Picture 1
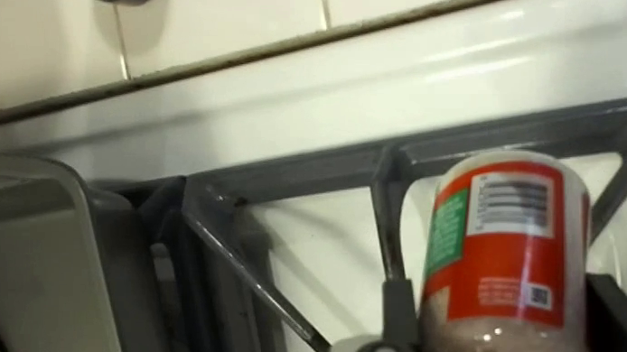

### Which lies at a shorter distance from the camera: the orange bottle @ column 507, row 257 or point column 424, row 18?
The orange bottle @ column 507, row 257.

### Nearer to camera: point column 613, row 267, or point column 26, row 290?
Point column 613, row 267.

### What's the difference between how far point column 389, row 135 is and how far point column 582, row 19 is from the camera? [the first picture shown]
4.4 centimetres.

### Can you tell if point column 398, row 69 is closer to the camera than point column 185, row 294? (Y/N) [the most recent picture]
Y.

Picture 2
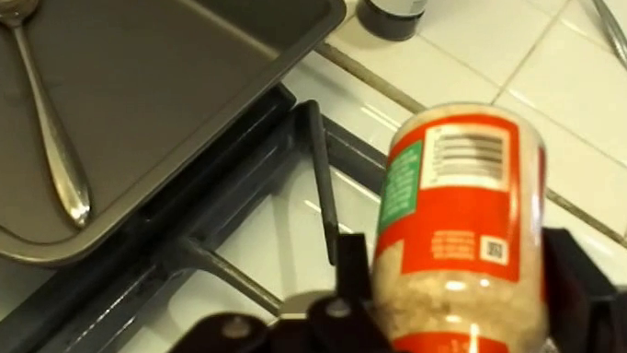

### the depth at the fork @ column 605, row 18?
52.8 centimetres.

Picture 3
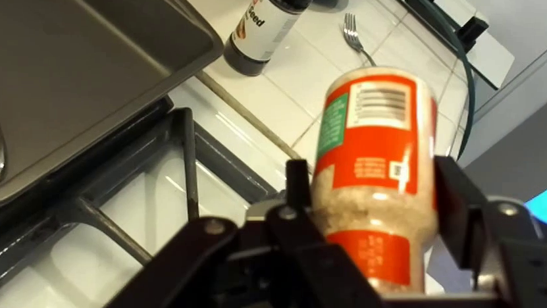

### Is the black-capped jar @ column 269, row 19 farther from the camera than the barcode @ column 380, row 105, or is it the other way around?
The black-capped jar.

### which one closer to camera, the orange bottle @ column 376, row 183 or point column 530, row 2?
The orange bottle @ column 376, row 183.

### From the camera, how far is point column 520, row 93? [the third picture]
100.7 centimetres.

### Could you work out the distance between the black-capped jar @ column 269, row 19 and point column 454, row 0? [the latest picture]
61.9 centimetres.

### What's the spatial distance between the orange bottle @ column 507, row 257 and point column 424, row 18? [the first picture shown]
15.4 centimetres.

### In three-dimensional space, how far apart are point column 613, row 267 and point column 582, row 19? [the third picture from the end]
9.5 centimetres.

